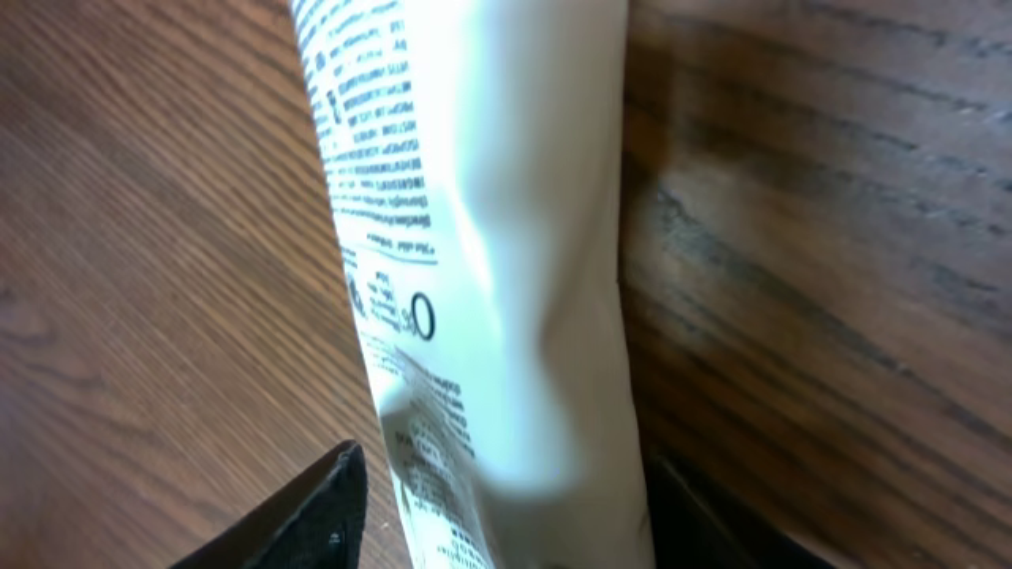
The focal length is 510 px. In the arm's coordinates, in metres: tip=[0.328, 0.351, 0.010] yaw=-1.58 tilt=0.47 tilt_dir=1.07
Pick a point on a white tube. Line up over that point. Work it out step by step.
White tube: pixel (465, 87)
Where the gripper would land: (500, 470)
Offset right in the picture ≈ 0.004 m
Offset up in the picture ≈ 0.064 m
Picture right, in the arm's axes = (cos(yaw), sin(yaw)) = (cos(-1.58), sin(-1.58)) = (-0.009, -1.000)
Picture up, in the arm's axes = (-sin(yaw), cos(yaw)) = (1.000, -0.009)
Move = offset right × picture right + offset up × picture up = 0.004 × (-0.009, -1.000) + 0.064 × (1.000, -0.009) = (0.064, -0.005) m
Goal = tip + move = (0.328, 0.351) + (0.064, -0.005) = (0.392, 0.346) m
Length of the move = √(0.064² + (-0.005)²) = 0.064 m
Already lined up (within 0.02 m)? 0.064 ≥ 0.02, so no
